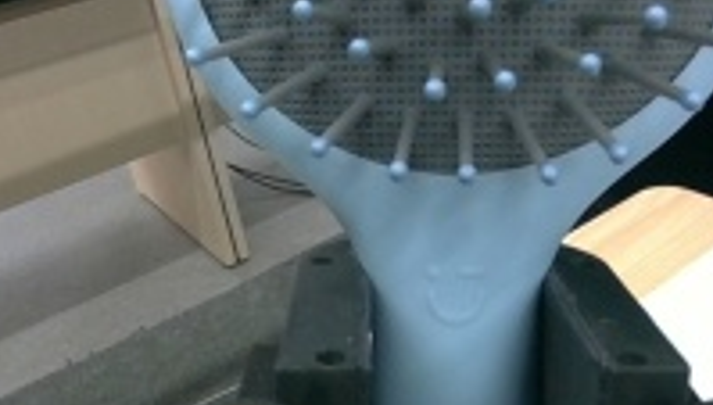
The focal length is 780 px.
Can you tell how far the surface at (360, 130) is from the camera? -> about 8.7 cm
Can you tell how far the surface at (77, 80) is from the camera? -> about 149.7 cm
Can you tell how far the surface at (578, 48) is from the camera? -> about 8.4 cm
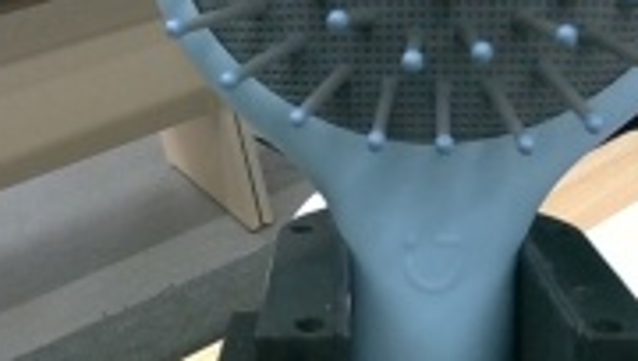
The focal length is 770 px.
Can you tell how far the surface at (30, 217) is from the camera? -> about 222.3 cm
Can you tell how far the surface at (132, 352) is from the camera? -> about 159.6 cm
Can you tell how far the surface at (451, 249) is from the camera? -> about 8.9 cm
